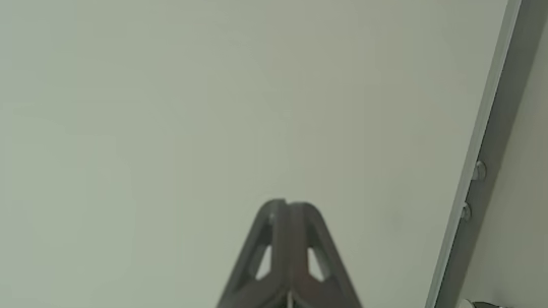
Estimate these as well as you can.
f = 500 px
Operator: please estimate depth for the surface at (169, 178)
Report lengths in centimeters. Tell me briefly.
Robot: Somewhere near 77.3 cm.
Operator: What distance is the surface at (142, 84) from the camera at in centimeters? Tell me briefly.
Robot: Approximately 70.0 cm.
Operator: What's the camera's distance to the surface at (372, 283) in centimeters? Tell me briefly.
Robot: About 92.6 cm from the camera.
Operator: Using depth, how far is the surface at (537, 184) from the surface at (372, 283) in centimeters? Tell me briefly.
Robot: Straight line: 33.6 cm.
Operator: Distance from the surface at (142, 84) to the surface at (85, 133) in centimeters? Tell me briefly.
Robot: I'd say 11.3 cm.
